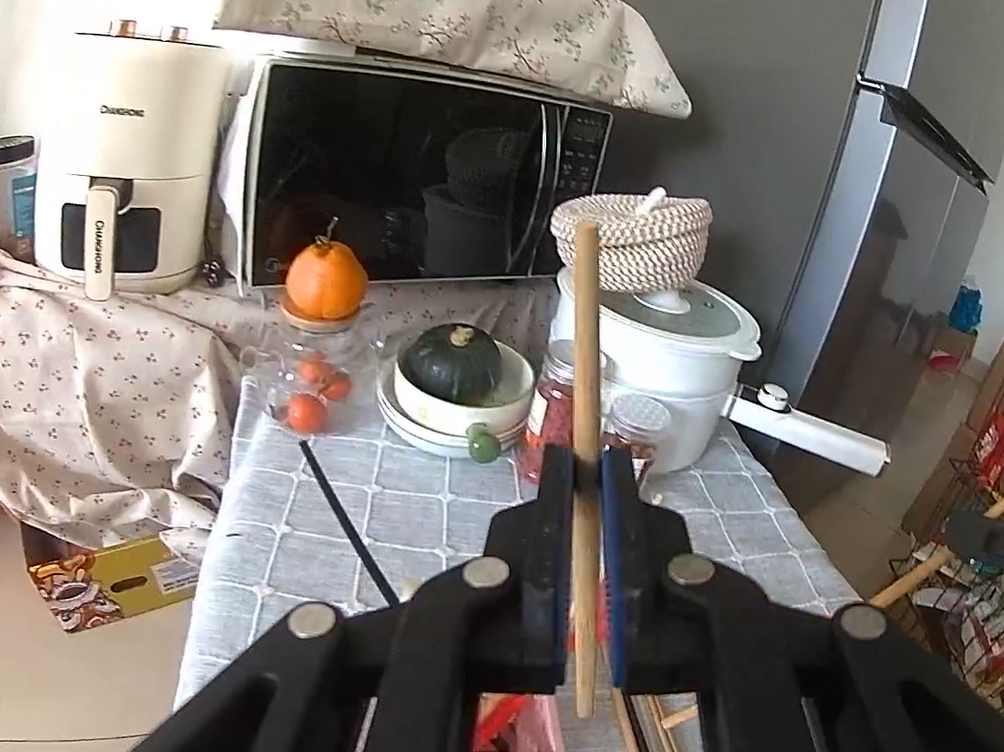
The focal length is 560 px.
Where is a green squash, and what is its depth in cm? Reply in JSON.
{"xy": [458, 368], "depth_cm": 55.5}
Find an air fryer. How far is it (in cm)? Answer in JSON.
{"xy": [123, 159], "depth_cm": 41.5}
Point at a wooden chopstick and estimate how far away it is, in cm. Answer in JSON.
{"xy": [585, 386], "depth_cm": 12.9}
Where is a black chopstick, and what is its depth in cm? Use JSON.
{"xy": [343, 517], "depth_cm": 43.8}
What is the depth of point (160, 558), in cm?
50.7
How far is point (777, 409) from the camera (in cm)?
60.5
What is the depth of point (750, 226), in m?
0.775
